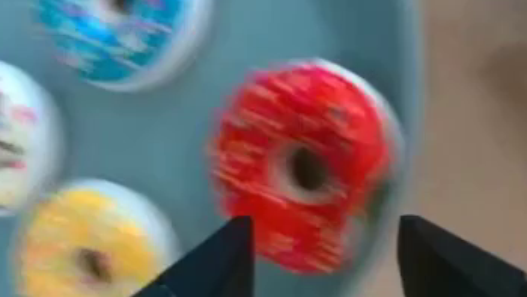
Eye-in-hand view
Reading the image from its right edge, does the tiny red donut @ (307, 124) come later than the tiny yellow donut @ (97, 241)? no
Pushing the tiny yellow donut @ (97, 241) rightward: does that bring it nearer the image centre? yes
